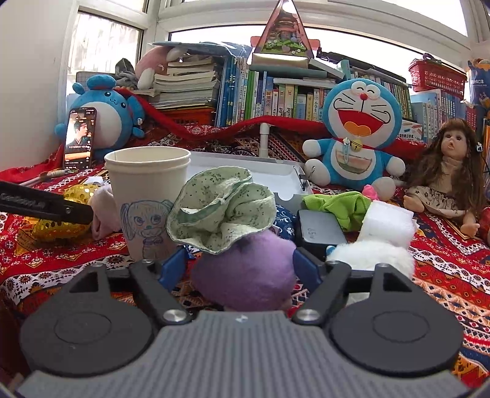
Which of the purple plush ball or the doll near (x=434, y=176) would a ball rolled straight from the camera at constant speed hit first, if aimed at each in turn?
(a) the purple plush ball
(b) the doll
(a) the purple plush ball
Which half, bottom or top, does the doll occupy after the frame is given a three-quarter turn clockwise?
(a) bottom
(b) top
(b) top
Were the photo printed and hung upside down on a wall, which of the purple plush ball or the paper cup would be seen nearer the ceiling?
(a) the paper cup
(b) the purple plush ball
(b) the purple plush ball
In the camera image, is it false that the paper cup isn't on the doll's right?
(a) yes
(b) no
(b) no
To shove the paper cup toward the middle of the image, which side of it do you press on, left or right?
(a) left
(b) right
(a) left
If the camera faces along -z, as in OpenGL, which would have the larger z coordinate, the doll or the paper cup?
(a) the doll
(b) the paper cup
(b) the paper cup
